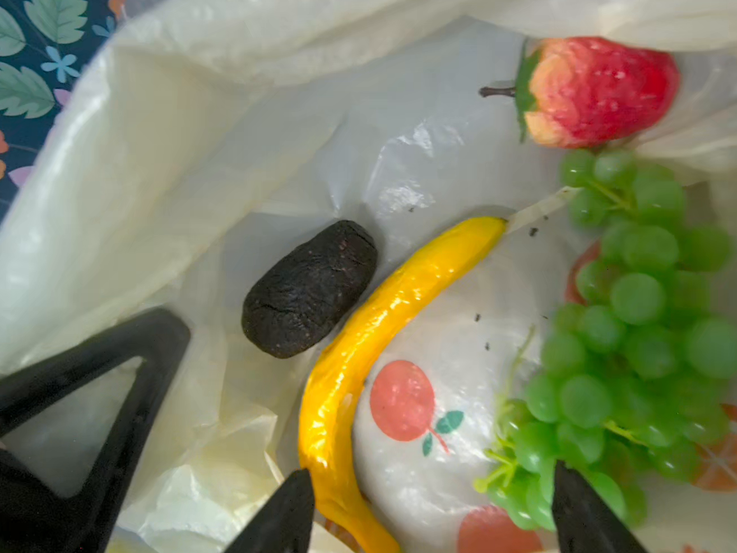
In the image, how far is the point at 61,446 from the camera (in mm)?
132

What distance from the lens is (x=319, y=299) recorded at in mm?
225

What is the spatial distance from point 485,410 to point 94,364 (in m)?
0.17

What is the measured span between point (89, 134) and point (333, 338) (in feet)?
0.55

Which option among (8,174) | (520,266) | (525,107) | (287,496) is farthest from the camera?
(8,174)

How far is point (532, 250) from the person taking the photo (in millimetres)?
196

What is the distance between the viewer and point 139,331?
133mm

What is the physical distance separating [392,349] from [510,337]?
0.07 metres

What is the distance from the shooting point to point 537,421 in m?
0.15

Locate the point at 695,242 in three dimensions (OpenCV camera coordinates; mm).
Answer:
(125, -12, 127)

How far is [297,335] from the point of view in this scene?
0.23m

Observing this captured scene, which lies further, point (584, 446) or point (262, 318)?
point (262, 318)

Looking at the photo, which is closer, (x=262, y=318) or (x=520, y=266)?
(x=520, y=266)

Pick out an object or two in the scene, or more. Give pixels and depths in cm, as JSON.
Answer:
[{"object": "dark wrinkled fruit", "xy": [310, 289], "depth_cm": 22.3}, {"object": "banana", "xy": [362, 367], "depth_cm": 22.6}, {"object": "strawberry", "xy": [600, 91], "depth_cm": 15.1}]

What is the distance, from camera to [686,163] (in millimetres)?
144

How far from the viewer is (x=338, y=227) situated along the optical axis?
0.769ft

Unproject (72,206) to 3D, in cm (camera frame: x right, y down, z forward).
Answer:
(-7.4, -1.7, 11.0)

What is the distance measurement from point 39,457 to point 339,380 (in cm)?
12.4
